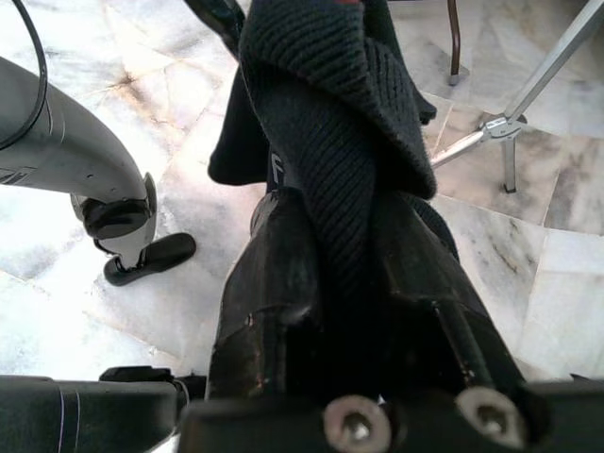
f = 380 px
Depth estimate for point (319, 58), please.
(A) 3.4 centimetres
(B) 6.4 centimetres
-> (B)
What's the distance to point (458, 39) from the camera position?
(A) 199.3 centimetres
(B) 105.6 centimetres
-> (B)
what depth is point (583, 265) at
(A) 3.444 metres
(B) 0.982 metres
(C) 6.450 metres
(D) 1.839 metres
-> (B)
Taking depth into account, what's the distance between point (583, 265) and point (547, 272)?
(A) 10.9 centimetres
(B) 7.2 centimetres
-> (A)
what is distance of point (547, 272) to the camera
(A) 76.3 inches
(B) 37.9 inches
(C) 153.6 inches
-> (B)
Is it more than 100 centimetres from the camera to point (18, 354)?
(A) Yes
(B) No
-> (B)
